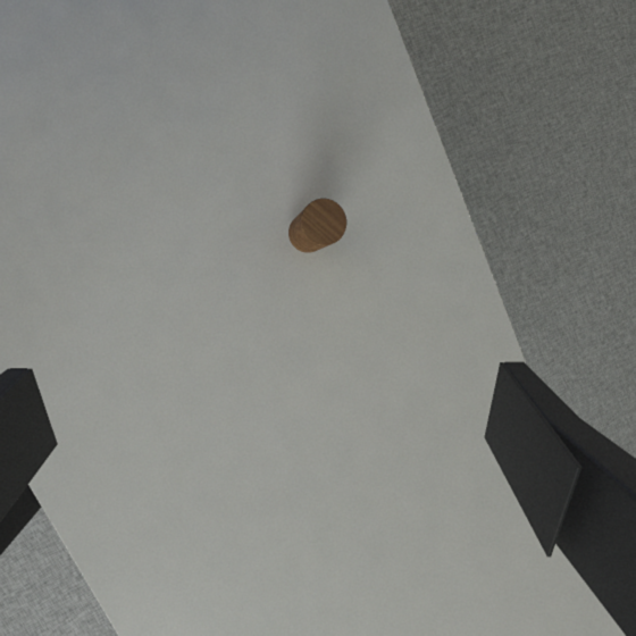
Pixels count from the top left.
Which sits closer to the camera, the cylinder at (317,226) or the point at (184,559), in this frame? the cylinder at (317,226)
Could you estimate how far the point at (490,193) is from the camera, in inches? 47.7 inches
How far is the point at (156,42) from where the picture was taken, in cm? 41.0 centimeters
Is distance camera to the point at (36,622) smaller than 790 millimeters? no
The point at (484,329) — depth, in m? 0.499 meters
